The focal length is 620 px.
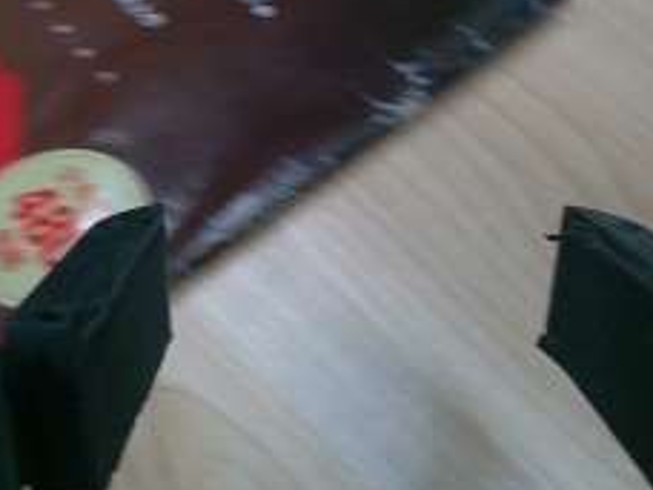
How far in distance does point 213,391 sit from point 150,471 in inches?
0.78

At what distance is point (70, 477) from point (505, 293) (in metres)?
0.11

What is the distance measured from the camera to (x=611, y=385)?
0.08m

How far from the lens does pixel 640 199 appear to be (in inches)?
6.42

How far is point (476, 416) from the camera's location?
134mm

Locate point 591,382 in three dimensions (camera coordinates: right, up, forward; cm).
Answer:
(3.6, -1.8, 8.7)

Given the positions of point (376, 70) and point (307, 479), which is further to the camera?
point (376, 70)

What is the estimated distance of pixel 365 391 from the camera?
13.5cm

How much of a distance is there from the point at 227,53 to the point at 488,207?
8.3cm

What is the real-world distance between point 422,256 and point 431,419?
38 millimetres

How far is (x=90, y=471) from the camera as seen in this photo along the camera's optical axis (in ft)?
0.23

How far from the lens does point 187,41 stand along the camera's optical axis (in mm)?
173

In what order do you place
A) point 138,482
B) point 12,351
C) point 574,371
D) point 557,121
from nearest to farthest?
point 12,351 → point 574,371 → point 138,482 → point 557,121

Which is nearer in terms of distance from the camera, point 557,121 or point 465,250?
point 465,250

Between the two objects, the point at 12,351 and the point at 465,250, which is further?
the point at 465,250

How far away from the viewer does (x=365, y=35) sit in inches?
6.98

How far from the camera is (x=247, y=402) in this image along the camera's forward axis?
5.24 inches

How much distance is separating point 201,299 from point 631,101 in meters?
0.13

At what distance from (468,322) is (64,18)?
0.463 feet

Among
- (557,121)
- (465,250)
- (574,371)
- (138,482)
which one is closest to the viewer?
(574,371)

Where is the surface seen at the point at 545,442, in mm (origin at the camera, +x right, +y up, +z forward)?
(45, -41, 132)

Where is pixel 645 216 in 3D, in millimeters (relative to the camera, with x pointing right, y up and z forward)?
(81, 7, 161)

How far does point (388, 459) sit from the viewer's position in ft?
0.42
